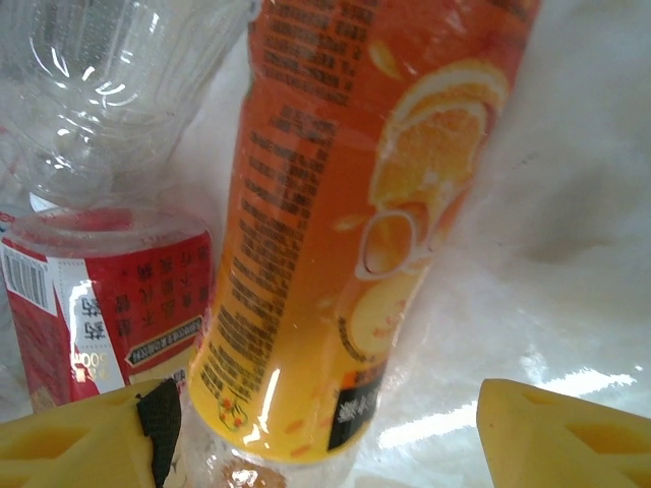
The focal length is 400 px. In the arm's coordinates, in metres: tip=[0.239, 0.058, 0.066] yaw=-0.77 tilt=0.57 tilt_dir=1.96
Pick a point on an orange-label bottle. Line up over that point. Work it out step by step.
Orange-label bottle: pixel (346, 234)
Where the gripper would land: (342, 385)
Error right in the image ≈ 0.003 m
Error up in the image ≈ 0.040 m
Image right, in the arm's axes = (cos(yaw), sin(yaw)) = (cos(-0.77), sin(-0.77)) = (0.718, -0.696)
Image up, in the arm's axes = (-sin(yaw), cos(yaw)) = (0.696, 0.718)
Move = error right × image right + error up × image up = 0.003 × (0.718, -0.696) + 0.040 × (0.696, 0.718) = (0.030, 0.027) m
Target = tip + move = (0.239, 0.058) + (0.030, 0.027) = (0.269, 0.085) m
Distance to move = √(0.030² + 0.027²) = 0.040 m
Lined up to begin with (within 0.02 m)? 0.040 ≥ 0.02, so no
